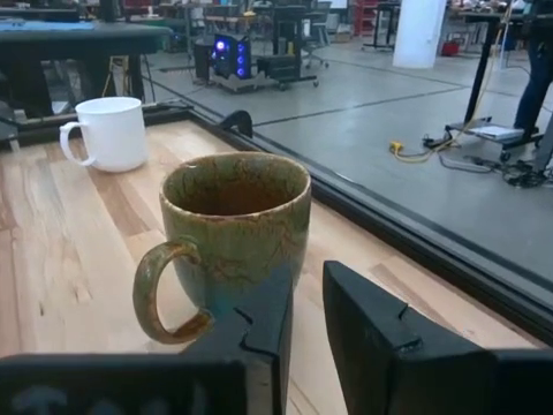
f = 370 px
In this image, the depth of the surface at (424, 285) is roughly 0.33 m.
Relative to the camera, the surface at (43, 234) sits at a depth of 0.39 m.
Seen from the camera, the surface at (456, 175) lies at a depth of 2.80 m.
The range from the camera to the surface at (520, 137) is 3.11 m.
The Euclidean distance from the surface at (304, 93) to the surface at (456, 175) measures 2.70 m.
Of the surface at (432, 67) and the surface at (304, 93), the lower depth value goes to the surface at (304, 93).
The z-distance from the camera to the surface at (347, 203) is 0.44 m.
